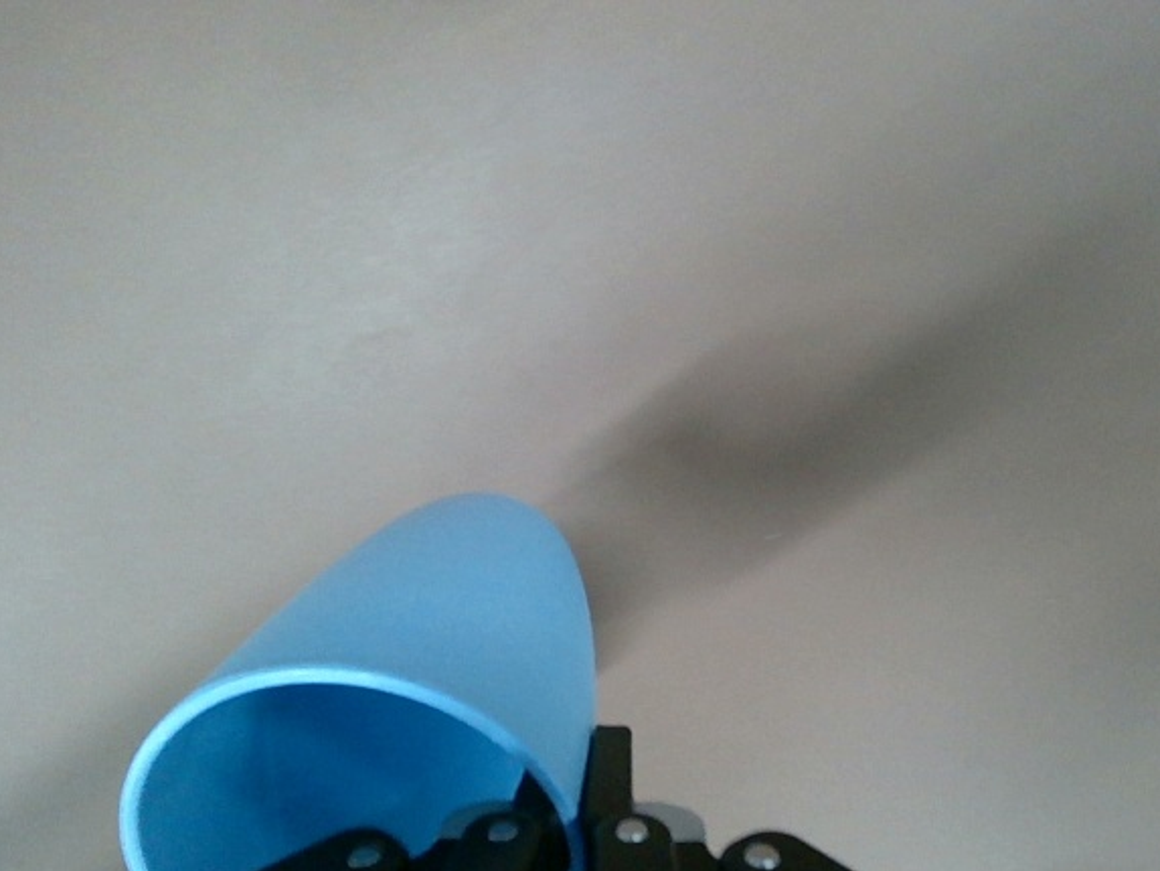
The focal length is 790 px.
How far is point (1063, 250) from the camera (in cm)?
33.6
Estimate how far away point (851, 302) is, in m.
0.34
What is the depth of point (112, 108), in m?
0.33
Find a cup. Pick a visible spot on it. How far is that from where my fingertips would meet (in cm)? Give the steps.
Where the fingertips would meet: pixel (589, 774), depth ≈ 16.4 cm
Cup: pixel (426, 673), depth ≈ 12.1 cm
Forward = object depth - fingertip depth = 12.1 - 16.4 = -4.3 cm
Right of the fingertips ≈ -2.2 cm
Down from the fingertips ≈ -3.1 cm
Total distance = √(forward² + right² + down²) = √((-4.3)² + (-2.2)² + (-3.1)²) = 5.7 cm
